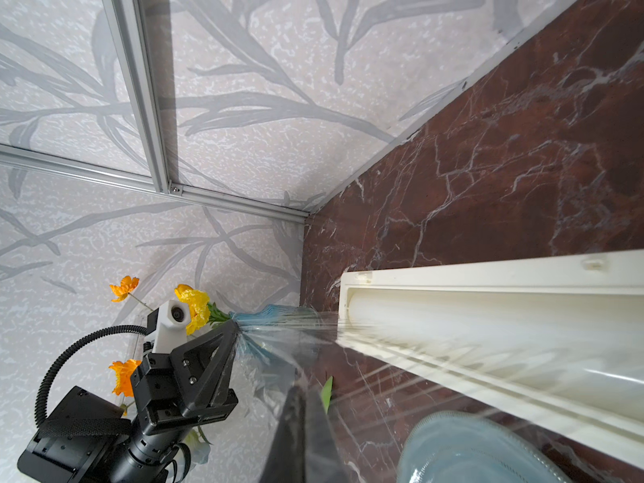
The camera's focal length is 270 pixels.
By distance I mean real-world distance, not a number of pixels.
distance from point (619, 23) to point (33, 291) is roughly 94.0 cm
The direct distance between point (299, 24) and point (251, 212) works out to 51.7 cm.
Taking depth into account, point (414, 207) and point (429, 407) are 23.6 cm apart.
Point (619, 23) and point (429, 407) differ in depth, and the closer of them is point (619, 23).
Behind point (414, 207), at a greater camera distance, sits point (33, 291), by 14.0 cm.
